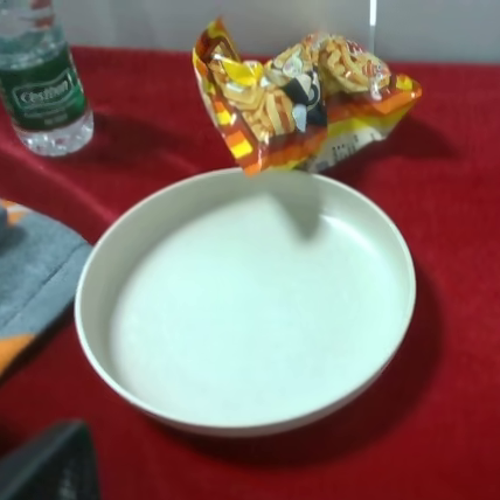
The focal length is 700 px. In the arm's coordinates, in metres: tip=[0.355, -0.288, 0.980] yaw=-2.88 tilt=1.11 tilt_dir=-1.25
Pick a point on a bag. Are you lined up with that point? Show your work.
Bag: at (300, 96)
Spot straight below the gripper: below the picture
Error right in the picture: about -0.053 m
Error up in the picture: about 0.371 m
Picture right, in the arm's axes = (cos(yaw), sin(yaw)) = (cos(-2.88), sin(-2.88)) = (-0.966, -0.259)
Picture up, in the arm's axes = (-sin(yaw), cos(yaw)) = (0.259, -0.966)
Move = error right * picture right + error up * picture up = -0.053 * (-0.966, -0.259) + 0.371 * (0.259, -0.966) = (0.147, -0.345) m
New position = tip + move = (0.355, -0.288) + (0.147, -0.345) = (0.502, -0.633) m
Distance to move = sqrt(0.147^2 + (-0.345)^2) = 0.375 m
Lined up (within 0.02 m)? 0.375 >= 0.02, so no
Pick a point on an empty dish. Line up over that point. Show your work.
Empty dish: at (396, 251)
Spot straight below the gripper: below the picture
Error right in the picture: about 0.007 m
Error up in the picture: about 0.264 m
Picture right, in the arm's axes = (cos(yaw), sin(yaw)) = (cos(-2.88), sin(-2.88)) = (-0.966, -0.259)
Picture up, in the arm's axes = (-sin(yaw), cos(yaw)) = (0.259, -0.966)
Move = error right * picture right + error up * picture up = 0.007 * (-0.966, -0.259) + 0.264 * (0.259, -0.966) = (0.062, -0.257) m
New position = tip + move = (0.355, -0.288) + (0.062, -0.257) = (0.417, -0.545) m
Distance to move = sqrt(0.062^2 + (-0.257)^2) = 0.264 m
Already lined up (within 0.02 m)? 0.264 >= 0.02, so no
